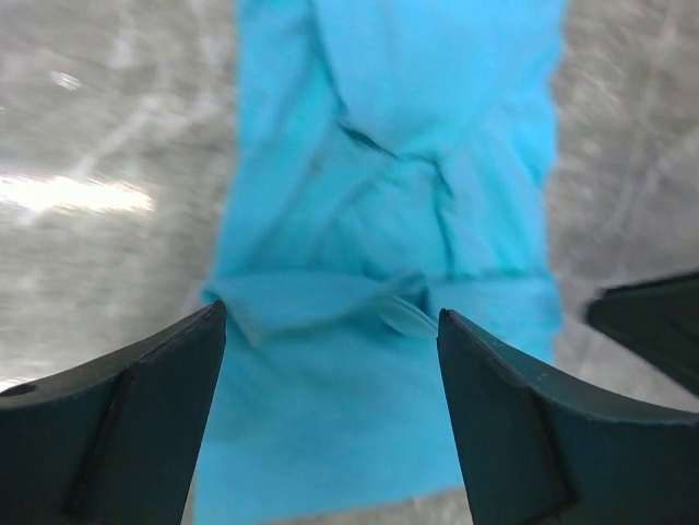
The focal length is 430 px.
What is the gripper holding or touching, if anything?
Possibly the blue cloth.
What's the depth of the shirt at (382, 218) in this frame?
9.9 in
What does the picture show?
Dark gripper fingers are over a rumpled, folded bright blue cloth lying on a shiny grey surface, with another dark pointed object at the right edge.
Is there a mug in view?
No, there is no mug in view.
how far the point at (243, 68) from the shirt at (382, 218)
4.3 in
